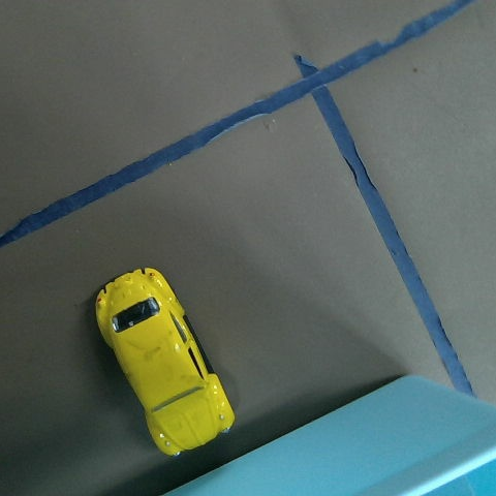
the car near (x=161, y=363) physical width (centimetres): 4.2
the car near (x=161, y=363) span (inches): 4.0
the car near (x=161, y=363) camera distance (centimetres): 24.6
